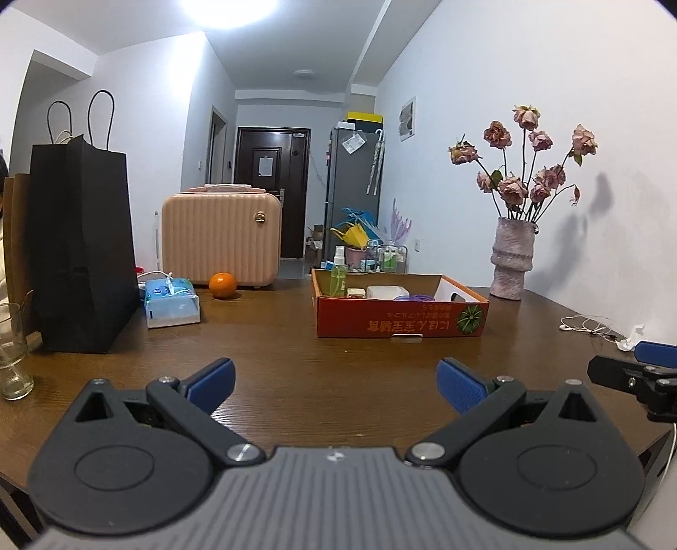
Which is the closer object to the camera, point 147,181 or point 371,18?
point 371,18

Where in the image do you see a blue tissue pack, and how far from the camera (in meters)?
(172, 303), 0.505 meters

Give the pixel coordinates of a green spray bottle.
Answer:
(337,275)

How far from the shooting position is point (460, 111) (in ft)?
4.94

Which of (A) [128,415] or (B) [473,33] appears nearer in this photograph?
(A) [128,415]

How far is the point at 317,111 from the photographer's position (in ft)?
14.96

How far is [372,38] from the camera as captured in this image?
227.2 centimetres

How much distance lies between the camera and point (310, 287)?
0.84m

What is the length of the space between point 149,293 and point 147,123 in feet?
9.34

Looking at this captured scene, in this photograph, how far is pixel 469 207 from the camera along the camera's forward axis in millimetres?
1504

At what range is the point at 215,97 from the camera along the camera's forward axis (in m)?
3.16

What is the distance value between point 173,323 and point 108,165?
12.40 inches

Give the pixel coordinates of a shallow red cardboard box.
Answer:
[400, 328]

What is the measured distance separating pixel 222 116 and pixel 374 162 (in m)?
2.19

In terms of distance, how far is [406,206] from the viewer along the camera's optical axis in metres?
2.47

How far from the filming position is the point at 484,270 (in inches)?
53.56

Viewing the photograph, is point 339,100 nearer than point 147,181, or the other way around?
point 147,181

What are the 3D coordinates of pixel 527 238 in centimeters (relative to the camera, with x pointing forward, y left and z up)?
(79.3, -55.3, 12.7)

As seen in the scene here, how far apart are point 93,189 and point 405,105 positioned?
263.9cm

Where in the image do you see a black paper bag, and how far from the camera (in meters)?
[83,250], 0.341 meters

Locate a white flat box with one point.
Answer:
(387, 292)

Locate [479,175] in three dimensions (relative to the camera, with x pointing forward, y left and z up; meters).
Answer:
(0.857, -0.433, 0.326)

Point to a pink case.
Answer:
(222, 237)
